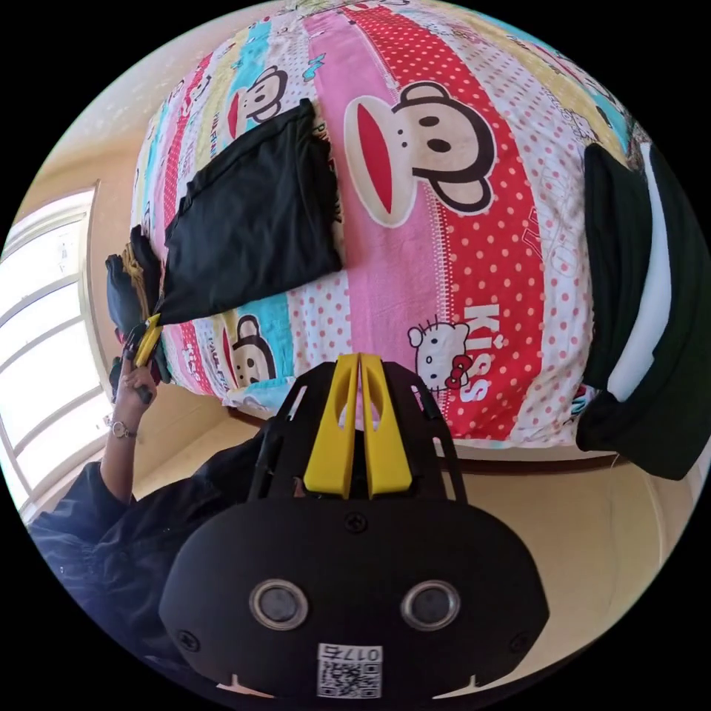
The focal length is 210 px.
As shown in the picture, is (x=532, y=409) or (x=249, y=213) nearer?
(x=532, y=409)

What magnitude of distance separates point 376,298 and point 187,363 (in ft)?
1.874

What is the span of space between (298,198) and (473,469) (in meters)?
1.199

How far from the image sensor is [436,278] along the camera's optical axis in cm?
18.6

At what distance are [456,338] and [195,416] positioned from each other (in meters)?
1.788

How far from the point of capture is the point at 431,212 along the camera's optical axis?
165mm

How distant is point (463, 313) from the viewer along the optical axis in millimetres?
186

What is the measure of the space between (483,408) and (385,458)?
0.191 metres

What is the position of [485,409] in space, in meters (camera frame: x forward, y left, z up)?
(0.200, -0.147, -0.053)

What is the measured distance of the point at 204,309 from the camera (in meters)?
0.347

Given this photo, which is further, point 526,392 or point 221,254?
point 221,254

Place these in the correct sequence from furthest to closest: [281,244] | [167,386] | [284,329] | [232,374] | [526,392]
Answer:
[167,386], [232,374], [284,329], [281,244], [526,392]

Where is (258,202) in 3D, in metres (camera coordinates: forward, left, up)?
(0.222, 0.133, 0.221)

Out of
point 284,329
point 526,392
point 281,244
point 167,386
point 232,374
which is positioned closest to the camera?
point 526,392

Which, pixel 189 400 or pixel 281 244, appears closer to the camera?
pixel 281 244

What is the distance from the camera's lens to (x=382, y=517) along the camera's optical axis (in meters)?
0.045

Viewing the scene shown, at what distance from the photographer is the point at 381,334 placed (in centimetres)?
22.5

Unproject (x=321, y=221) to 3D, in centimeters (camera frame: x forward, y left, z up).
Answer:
(20.1, 3.5, 15.7)

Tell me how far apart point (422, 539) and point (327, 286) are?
0.823ft

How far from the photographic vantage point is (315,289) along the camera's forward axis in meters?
0.253

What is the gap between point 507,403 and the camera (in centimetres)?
19.1

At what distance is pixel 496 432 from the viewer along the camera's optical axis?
21.0cm

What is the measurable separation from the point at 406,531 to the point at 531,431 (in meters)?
0.255
